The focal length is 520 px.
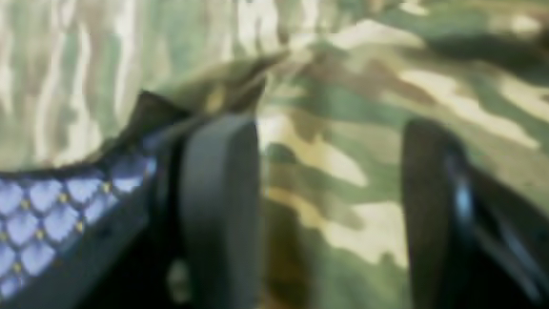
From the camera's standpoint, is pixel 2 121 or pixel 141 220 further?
pixel 2 121

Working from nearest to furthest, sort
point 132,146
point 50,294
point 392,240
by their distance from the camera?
1. point 50,294
2. point 392,240
3. point 132,146

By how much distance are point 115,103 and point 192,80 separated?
9.6 centimetres

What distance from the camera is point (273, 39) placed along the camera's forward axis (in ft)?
0.871

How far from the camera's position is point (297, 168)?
0.737ft

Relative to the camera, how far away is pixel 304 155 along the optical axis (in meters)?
0.226

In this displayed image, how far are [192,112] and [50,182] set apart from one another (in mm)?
153

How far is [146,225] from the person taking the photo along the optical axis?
0.289 ft

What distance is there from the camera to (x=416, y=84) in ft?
0.701

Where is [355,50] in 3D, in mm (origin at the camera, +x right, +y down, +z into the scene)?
(36, -45, 231)

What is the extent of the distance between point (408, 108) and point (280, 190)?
2.50 inches

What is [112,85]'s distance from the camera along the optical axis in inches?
13.20

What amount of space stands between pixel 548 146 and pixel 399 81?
6.5cm

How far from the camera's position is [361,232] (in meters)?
0.204

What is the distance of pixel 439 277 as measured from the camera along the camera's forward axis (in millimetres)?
89

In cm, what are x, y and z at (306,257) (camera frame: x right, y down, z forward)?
(1.3, 4.2, 21.1)

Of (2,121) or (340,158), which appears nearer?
(340,158)

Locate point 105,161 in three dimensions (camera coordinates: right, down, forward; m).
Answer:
(-0.101, 0.005, 0.329)

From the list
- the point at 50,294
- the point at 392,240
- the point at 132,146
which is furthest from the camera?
the point at 132,146

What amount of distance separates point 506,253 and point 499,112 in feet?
0.438

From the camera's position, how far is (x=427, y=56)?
21.2cm

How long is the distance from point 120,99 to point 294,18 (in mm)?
126
